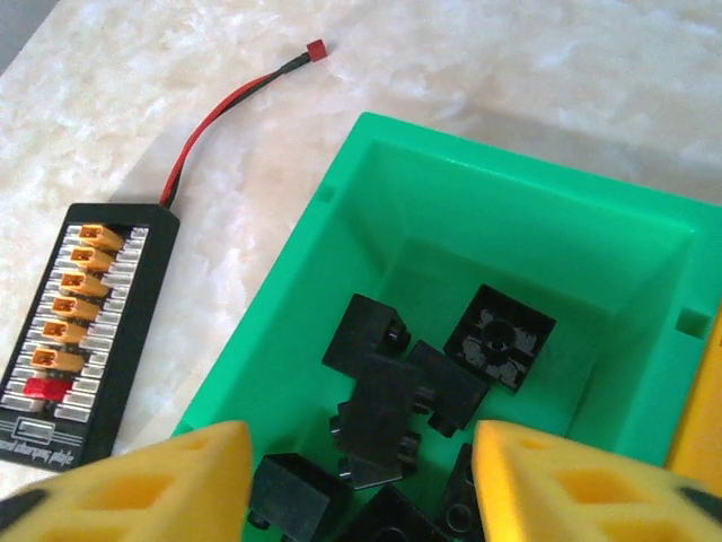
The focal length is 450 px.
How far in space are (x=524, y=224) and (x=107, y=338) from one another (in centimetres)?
20.7

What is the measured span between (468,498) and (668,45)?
0.795 feet

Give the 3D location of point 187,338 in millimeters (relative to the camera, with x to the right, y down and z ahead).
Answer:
(-92, 33, 235)

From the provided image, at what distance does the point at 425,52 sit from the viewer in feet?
0.866

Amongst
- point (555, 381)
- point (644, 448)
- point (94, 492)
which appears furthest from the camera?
point (555, 381)

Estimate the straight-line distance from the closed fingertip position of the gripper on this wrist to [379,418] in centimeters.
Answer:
4.1

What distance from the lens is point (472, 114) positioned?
0.791ft

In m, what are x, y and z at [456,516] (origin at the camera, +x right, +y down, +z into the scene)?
(0.034, 0.087, 0.159)

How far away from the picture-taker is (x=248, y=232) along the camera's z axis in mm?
250

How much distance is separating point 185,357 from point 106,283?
60 millimetres

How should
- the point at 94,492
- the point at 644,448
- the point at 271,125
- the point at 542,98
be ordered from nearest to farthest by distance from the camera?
the point at 94,492 → the point at 644,448 → the point at 542,98 → the point at 271,125

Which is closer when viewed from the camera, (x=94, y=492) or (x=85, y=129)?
(x=94, y=492)

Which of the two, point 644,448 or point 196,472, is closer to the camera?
point 196,472

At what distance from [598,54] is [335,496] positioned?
0.828ft

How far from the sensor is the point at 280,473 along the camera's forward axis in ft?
0.546

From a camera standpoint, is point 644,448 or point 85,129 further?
point 85,129

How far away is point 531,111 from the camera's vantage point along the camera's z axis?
0.764 ft

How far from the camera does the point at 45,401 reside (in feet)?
0.733

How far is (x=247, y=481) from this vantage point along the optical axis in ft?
0.297

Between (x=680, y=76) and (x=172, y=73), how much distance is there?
0.312m

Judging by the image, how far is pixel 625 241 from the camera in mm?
135

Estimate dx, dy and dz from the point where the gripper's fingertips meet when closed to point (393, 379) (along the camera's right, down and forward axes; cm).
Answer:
(0.9, -0.3, 4.3)

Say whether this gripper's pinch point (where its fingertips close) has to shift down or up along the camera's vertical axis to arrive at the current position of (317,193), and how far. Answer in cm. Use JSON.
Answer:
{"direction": "up", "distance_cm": 6.4}

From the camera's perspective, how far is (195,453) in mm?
75

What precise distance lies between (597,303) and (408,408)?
101mm

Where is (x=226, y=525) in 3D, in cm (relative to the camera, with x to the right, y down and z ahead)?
(-2.3, 4.3, 7.7)

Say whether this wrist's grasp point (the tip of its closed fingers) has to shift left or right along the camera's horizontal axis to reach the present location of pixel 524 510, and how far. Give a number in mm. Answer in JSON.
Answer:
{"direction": "right", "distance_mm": 24}
